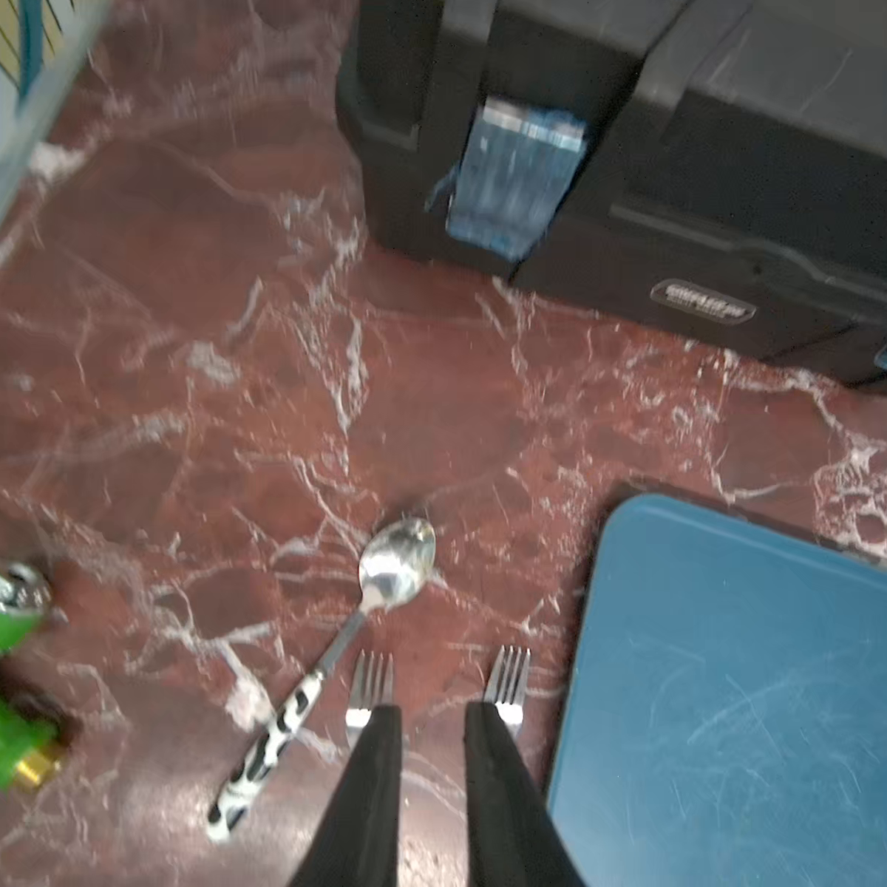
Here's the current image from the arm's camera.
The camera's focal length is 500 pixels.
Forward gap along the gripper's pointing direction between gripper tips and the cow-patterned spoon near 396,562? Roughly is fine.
About 0.15 m.

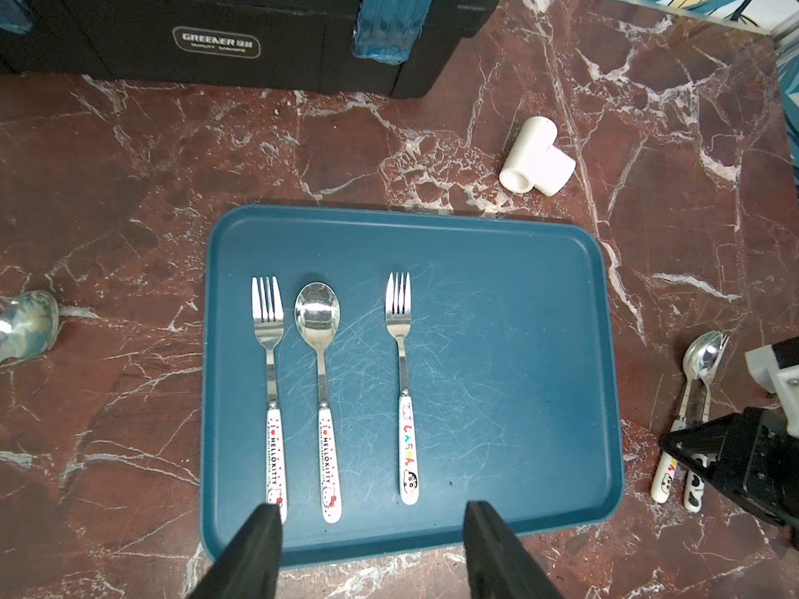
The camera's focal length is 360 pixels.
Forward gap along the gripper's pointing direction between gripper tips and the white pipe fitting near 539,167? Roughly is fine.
About 0.30 m.

